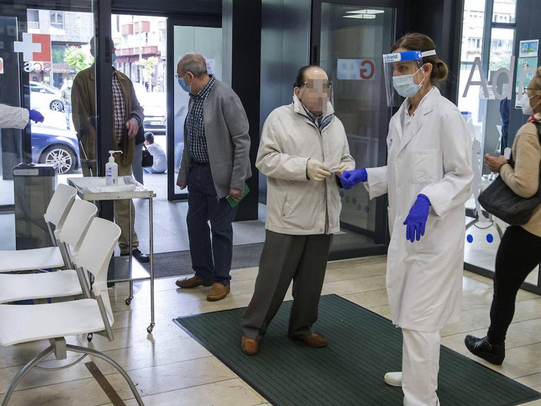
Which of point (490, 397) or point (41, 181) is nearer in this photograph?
point (490, 397)

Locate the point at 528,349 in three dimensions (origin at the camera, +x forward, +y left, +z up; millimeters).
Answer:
(3731, -1445, -817)

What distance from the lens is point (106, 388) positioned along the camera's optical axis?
309 cm

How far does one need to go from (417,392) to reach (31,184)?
9.65 ft

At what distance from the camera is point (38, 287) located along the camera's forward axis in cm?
311

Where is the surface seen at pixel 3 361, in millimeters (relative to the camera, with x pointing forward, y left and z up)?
(3351, 1371, -813)

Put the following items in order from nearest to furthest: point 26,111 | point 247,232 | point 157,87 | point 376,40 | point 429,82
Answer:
point 429,82
point 26,111
point 376,40
point 247,232
point 157,87

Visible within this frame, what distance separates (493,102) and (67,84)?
10.1 feet

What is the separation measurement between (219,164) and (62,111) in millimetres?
1164

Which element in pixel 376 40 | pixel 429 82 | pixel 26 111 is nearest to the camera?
pixel 429 82

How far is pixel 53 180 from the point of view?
4.47 metres

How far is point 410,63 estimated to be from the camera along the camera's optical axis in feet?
9.03

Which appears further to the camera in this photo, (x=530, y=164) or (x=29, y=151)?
(x=29, y=151)

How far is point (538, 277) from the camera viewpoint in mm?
4717

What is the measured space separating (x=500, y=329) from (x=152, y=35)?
647cm

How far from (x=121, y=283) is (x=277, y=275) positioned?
169 cm

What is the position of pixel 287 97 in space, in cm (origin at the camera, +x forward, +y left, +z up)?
(680, -18, 109)

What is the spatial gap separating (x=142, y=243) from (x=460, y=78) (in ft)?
10.1

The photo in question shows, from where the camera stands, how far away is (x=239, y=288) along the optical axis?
468cm

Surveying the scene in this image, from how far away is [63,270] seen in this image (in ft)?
12.0

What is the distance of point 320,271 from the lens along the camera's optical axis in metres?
3.56

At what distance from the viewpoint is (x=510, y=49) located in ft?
15.7

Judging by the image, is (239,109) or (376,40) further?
(376,40)
